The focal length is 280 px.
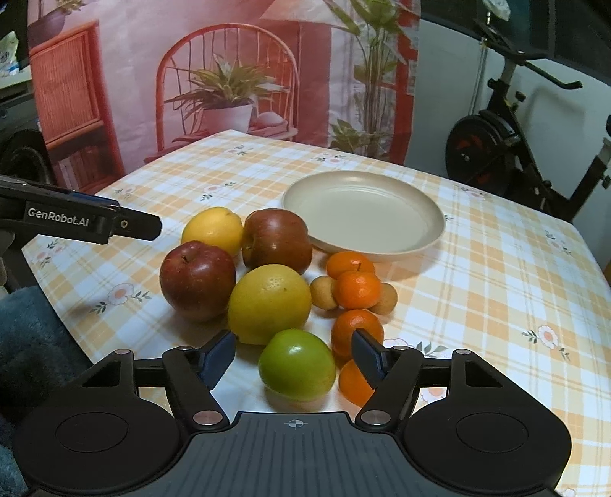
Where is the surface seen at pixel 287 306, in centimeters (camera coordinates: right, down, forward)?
(-0.4, 2.6, 18.8)

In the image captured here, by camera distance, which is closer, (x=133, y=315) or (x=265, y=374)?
(x=265, y=374)

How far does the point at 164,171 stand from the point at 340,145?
0.650 meters

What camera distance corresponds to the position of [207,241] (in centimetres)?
25.1

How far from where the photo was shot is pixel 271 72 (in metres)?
0.671

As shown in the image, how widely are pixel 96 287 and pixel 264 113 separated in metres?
0.693

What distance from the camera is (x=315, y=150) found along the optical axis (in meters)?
0.554

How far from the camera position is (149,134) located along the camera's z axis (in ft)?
2.105

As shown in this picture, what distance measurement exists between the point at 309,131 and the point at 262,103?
19.4 centimetres

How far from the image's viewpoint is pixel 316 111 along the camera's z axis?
814 millimetres

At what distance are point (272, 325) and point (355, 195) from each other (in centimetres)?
26.1

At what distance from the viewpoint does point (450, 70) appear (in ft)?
3.605

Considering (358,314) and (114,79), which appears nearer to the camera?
(358,314)

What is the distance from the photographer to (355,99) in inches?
32.69

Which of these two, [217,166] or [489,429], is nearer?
[489,429]

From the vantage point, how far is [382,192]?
0.384 meters

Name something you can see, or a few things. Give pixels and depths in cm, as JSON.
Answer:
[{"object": "empty plate", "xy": [363, 213], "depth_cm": 34.9}, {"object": "bench", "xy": [496, 267], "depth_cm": 27.5}]

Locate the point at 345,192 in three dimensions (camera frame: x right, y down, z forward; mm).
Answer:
(75, -105, 388)
